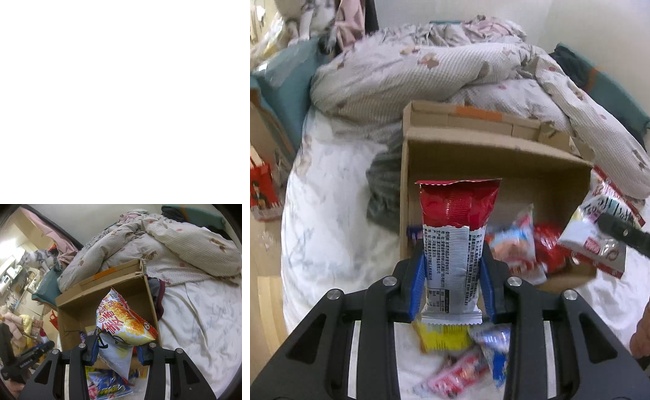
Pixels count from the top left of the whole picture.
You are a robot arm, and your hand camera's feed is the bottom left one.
<question>Would you say the point at [52, 290] or the point at [162, 274] is farther from the camera?</question>
<answer>The point at [52, 290].</answer>
<question>I want to know how far the point at [153, 278] is from the camera. (Unit: inches)</question>
<answer>11.0 in.</answer>
<question>What is the distance between the camera and the point at [97, 363]? (Unit: inches)</question>
<answer>8.3 in.</answer>
<question>How distant is the point at [144, 317] from the point at [97, 363]? (Unit: inches)</question>
<answer>7.2 in.</answer>
<question>distance from camera to the point at [161, 294]? (Unit: inches)</question>
<answer>9.5 in.</answer>
